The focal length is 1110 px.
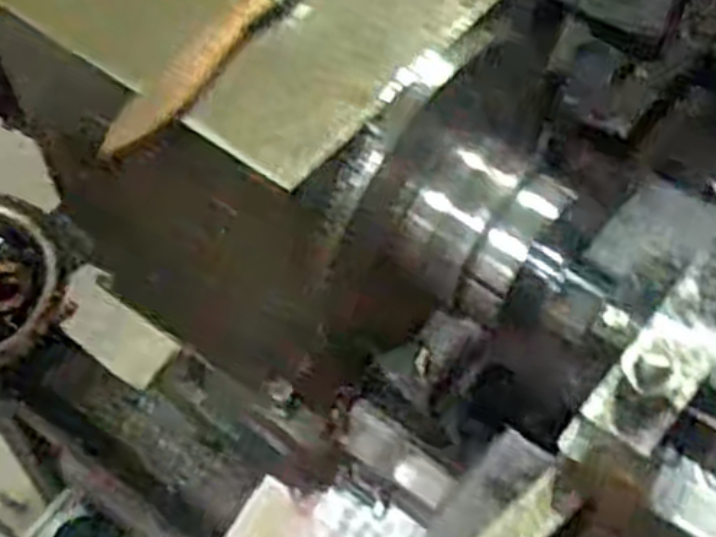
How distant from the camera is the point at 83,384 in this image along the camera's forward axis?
26.66 inches

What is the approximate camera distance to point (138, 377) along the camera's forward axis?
692 mm

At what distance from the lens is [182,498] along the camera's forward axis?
65.1 cm

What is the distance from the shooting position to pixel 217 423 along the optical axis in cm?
64.6

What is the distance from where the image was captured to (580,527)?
1.444ft

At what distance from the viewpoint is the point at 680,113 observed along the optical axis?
2.263 ft

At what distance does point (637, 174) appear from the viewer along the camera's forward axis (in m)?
0.705

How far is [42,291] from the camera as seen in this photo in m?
0.657

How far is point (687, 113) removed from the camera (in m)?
0.690

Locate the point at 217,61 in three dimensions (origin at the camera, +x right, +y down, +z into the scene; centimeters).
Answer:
(-5.2, -7.7, 40.9)
